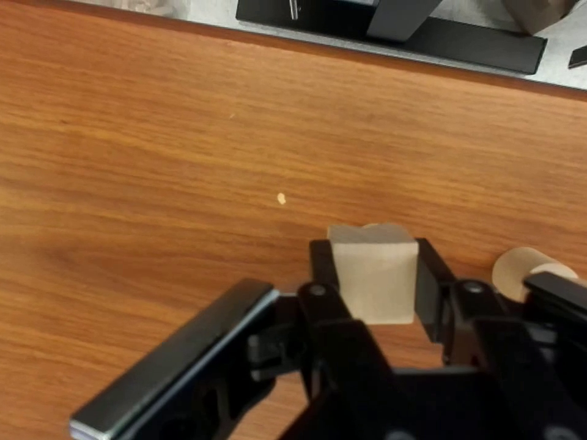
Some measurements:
Give me the depth of point (339, 201). [millimetres]
Approx. 234 millimetres.
Looking at this photo, what's the depth of point (228, 309)? [millimetres]
Approx. 119 millimetres.
Range to point (120, 62)? [millimetres]
Approx. 230 millimetres.
Next: point (299, 311) or point (76, 123), which is closer to the camera?
Point (299, 311).
Q: distance between point (76, 123) and point (120, 62)? [millimetres]
Approx. 40 millimetres.
Judging from the image, how far is point (228, 309) from point (225, 260)? [millimetres]
Approx. 128 millimetres.
Report the depth value at point (583, 206). [millimetres]
Approx. 225 millimetres.
Please report the distance between the lens and point (225, 260). [millimetres]
Approx. 245 millimetres.
